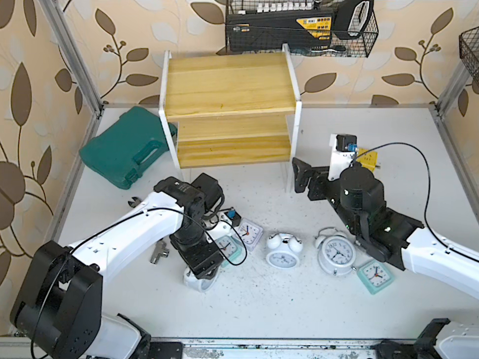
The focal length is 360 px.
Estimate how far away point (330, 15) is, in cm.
83.2
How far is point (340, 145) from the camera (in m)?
0.68
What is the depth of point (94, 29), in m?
1.04
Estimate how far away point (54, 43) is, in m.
1.04
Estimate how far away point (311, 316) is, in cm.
82.8
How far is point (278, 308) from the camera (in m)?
0.83
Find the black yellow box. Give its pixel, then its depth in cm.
(263, 30), 84.6 cm
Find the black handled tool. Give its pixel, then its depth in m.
(347, 6), 0.841 m
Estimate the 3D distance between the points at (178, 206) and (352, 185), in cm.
28.6
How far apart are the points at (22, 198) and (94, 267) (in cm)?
56.9
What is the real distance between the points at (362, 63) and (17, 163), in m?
0.99
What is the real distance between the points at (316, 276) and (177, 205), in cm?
46.2
